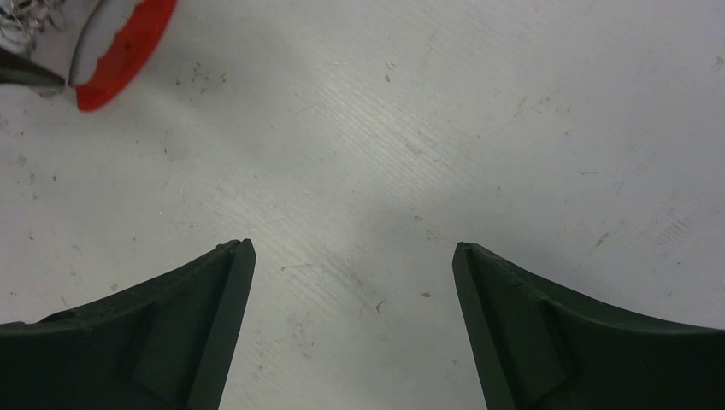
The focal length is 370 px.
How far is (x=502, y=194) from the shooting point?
0.213 meters

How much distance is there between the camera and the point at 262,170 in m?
0.241

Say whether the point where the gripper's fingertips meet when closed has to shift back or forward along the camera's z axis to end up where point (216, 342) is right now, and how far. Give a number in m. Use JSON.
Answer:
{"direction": "back", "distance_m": 0.037}

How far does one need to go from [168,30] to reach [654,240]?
1.073 feet

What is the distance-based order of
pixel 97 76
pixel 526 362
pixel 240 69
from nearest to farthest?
pixel 526 362
pixel 240 69
pixel 97 76

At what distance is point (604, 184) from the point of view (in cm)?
20.2

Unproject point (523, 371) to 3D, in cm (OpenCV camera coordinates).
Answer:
(4.0, 4.1, 9.0)

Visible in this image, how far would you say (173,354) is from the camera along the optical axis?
87 millimetres

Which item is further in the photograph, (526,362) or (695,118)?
(695,118)

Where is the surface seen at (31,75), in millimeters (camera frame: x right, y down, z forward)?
(-202, -79, 226)

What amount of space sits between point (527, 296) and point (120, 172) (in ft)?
0.905

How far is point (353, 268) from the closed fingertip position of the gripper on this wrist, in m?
0.084

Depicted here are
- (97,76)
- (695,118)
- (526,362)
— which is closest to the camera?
(526,362)

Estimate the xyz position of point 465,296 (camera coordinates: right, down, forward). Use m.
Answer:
(0.039, 0.034, 0.137)

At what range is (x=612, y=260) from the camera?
0.202 m

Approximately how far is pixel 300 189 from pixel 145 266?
0.127m

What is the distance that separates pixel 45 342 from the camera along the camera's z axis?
0.051m

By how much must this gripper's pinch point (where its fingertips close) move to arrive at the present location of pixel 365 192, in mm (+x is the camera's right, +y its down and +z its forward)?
(7, -25, 79)

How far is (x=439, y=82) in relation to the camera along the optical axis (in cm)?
21.9

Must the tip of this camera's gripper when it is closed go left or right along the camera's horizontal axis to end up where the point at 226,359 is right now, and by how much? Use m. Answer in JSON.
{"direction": "left", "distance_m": 0.041}

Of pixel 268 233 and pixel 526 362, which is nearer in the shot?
pixel 526 362

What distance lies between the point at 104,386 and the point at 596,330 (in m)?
0.085

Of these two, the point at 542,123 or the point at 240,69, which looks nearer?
the point at 542,123

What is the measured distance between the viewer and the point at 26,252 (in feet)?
0.914

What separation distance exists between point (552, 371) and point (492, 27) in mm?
196

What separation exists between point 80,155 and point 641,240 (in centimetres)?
36.8

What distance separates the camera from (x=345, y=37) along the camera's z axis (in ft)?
0.752
